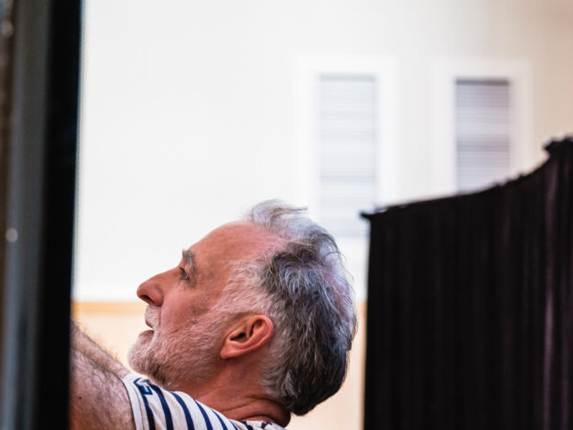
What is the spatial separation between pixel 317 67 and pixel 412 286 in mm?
1584

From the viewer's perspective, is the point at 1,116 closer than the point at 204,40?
Yes

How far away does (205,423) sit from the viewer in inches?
42.9

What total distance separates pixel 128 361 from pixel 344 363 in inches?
15.3

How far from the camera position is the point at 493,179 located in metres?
4.61

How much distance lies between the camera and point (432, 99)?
15.1ft

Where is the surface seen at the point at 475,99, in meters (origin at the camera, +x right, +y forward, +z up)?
(0.95, 4.64, 0.57)

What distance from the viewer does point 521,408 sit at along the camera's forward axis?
281 cm

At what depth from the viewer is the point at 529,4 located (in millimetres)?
4695

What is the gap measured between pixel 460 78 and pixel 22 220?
4.39 meters

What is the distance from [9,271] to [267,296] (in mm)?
1070

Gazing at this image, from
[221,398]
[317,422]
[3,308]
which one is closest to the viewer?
[3,308]

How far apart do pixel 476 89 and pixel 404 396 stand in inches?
74.7

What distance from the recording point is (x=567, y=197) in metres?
2.53

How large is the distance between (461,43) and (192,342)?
3.50 m

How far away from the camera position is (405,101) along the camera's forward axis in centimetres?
459

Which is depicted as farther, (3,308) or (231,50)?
(231,50)

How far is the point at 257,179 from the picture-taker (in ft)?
14.6

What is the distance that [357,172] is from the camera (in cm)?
454

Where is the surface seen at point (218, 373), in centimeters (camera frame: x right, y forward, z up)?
(-11, 147, -26)

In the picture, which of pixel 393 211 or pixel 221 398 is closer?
pixel 221 398

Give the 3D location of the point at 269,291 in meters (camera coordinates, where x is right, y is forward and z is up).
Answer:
(-0.03, 1.49, -0.12)

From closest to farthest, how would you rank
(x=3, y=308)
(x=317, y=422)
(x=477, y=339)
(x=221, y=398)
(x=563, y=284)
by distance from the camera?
(x=3, y=308) → (x=221, y=398) → (x=563, y=284) → (x=477, y=339) → (x=317, y=422)
